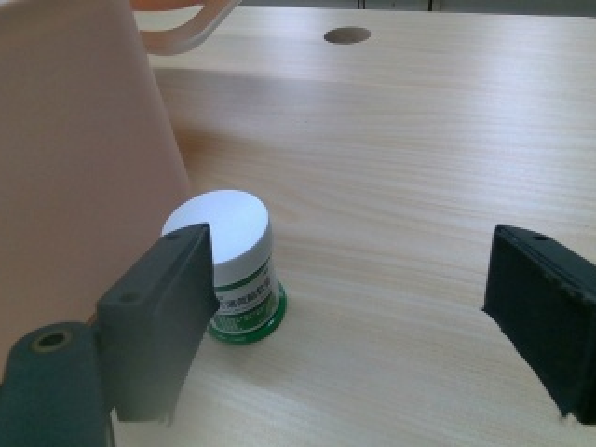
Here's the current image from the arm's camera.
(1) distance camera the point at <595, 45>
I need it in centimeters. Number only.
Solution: 34.0
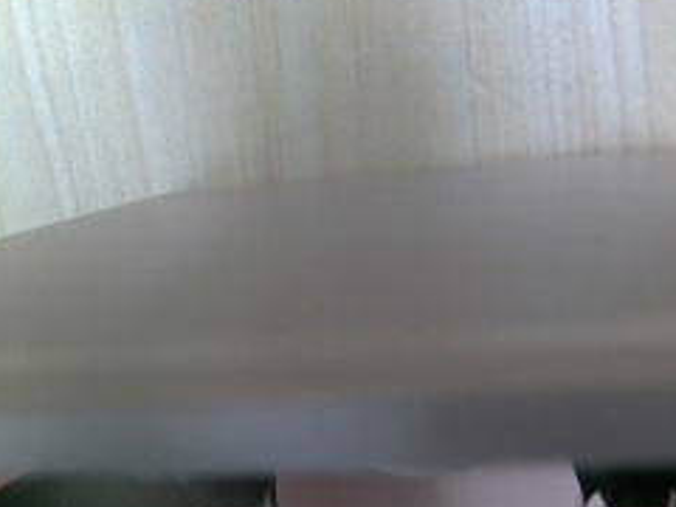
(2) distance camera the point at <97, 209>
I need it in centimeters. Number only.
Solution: 16.1
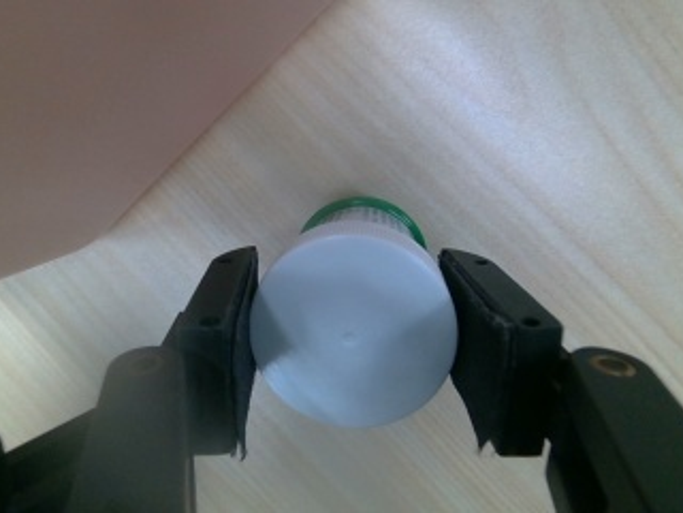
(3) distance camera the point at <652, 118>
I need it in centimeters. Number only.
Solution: 13.5
